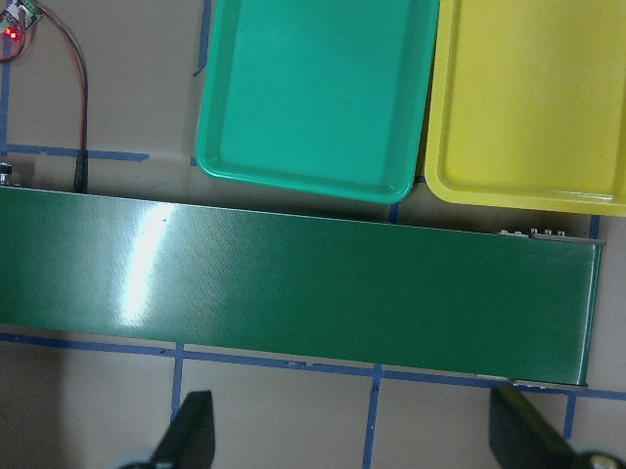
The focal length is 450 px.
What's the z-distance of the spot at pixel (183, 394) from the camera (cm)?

Approx. 56.4 centimetres.

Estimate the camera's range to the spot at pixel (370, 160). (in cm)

Approx. 54.2 centimetres.

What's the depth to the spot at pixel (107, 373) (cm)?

Approx. 56.7 centimetres.

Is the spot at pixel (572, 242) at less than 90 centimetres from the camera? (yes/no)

Yes.

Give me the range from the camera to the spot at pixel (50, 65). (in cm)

Approx. 55.4 centimetres.

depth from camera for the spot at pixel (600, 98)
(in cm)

Approx. 52.6 centimetres.

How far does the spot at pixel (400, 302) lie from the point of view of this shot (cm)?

Approx. 47.9 centimetres.

